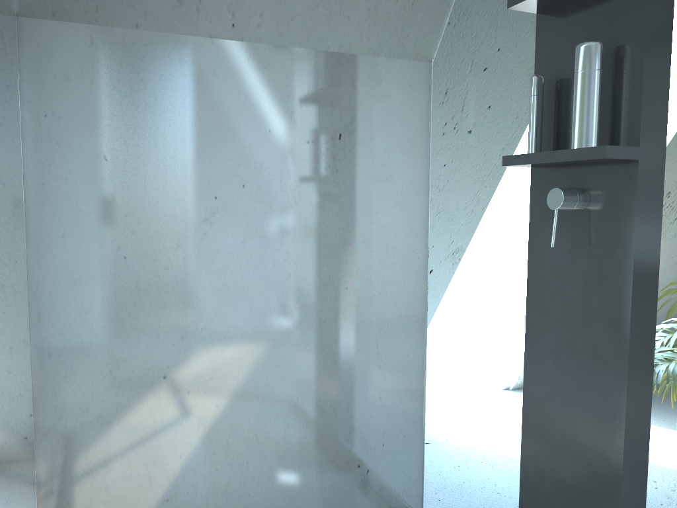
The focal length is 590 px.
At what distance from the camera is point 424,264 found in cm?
165

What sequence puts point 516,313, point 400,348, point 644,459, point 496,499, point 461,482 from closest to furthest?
point 644,459 < point 516,313 < point 496,499 < point 461,482 < point 400,348

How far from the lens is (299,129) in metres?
1.48

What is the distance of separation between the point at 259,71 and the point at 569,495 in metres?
1.14

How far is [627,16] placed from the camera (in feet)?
3.10

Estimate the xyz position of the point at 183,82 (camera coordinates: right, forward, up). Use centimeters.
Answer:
(-36, 136, 40)

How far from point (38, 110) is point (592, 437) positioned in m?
1.28

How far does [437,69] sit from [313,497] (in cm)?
120

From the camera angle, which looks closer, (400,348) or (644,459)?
(644,459)

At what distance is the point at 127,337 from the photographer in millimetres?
1358

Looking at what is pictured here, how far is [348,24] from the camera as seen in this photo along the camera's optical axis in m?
1.45

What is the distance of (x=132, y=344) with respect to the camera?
1363 mm

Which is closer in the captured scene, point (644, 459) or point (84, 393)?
point (644, 459)

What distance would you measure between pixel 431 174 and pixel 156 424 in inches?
37.7

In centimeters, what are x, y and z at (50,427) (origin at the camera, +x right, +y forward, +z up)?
(-64, 131, -39)

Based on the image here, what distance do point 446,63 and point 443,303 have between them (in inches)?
24.9

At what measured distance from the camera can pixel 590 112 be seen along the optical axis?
970mm

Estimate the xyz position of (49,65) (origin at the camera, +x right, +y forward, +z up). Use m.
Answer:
(-0.62, 1.25, 0.40)

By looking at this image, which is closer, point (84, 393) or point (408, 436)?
point (84, 393)

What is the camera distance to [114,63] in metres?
1.30

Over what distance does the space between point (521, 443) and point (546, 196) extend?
20.1 inches

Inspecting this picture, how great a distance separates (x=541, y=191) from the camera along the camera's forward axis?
3.73 ft

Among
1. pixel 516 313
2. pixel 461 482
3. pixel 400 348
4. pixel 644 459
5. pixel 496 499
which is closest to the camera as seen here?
pixel 644 459
